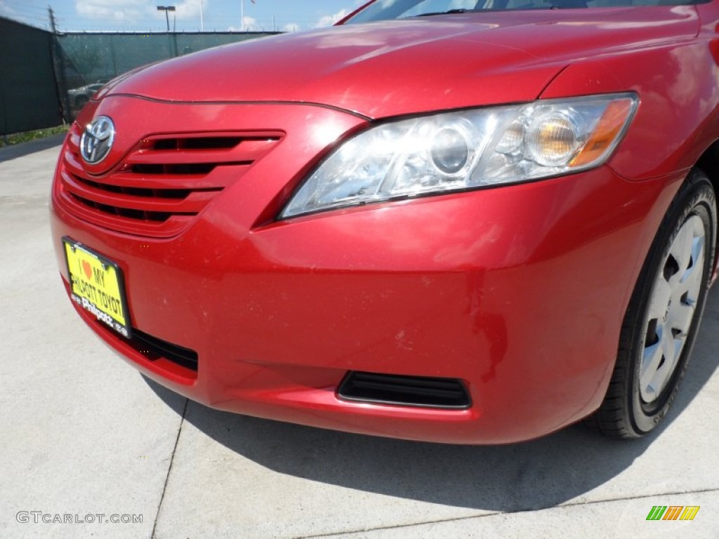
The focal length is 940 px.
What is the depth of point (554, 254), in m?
1.75
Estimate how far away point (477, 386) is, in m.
1.83
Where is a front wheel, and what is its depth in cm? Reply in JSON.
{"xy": [663, 314], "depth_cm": 219.1}
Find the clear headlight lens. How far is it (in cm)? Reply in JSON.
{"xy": [467, 151], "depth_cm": 181.0}
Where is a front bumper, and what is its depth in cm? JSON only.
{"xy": [387, 294], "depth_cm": 177.1}
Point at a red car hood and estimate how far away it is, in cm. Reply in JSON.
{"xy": [411, 58], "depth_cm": 196.5}
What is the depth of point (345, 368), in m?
1.86
